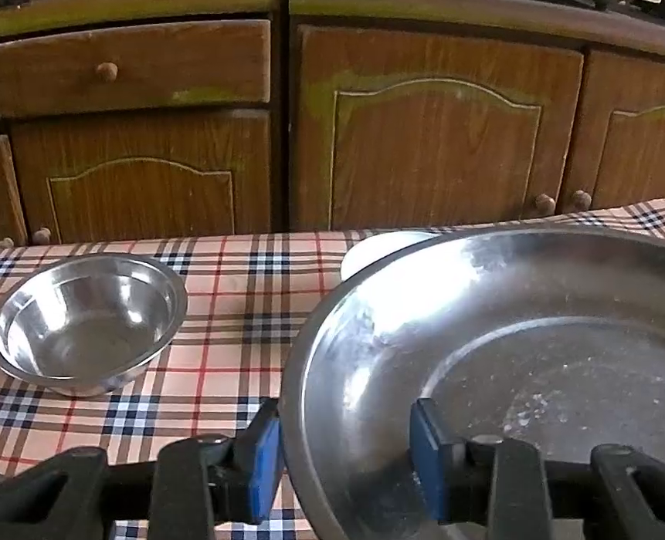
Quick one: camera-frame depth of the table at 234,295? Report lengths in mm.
538

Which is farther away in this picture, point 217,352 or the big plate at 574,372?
point 217,352

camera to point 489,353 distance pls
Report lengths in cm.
20.0

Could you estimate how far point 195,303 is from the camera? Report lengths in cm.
52.7

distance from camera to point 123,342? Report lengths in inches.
18.3

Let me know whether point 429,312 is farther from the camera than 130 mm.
Yes.

